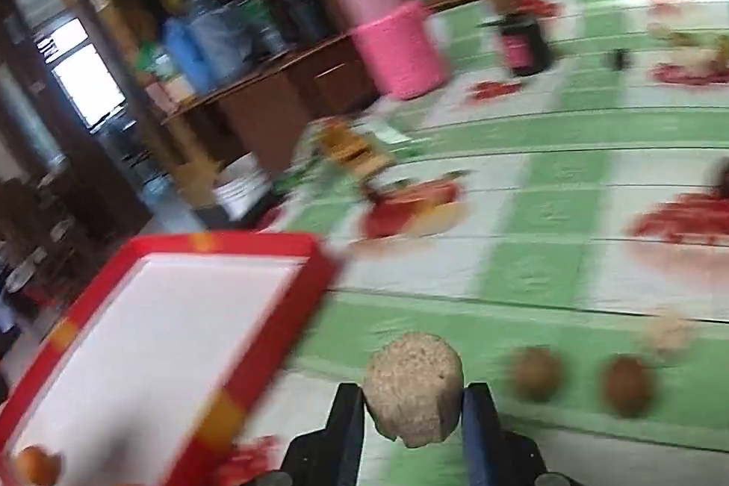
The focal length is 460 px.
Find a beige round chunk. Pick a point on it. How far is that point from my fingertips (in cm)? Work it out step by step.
Where the fingertips would meet: pixel (413, 410), depth ≈ 12.9 cm
Beige round chunk: pixel (412, 389), depth ≈ 11.5 cm
Forward = object depth − fingertip depth = 11.5 − 12.9 = -1.4 cm
Right of the fingertips ≈ 0.0 cm
Down from the fingertips ≈ -1.0 cm
Distance = √(forward² + right² + down²) = √((-1.4)² + 0.0² + (-1.0)²) = 1.7 cm
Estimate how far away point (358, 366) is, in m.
0.229
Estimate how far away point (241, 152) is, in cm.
208.9
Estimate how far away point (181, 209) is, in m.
3.079
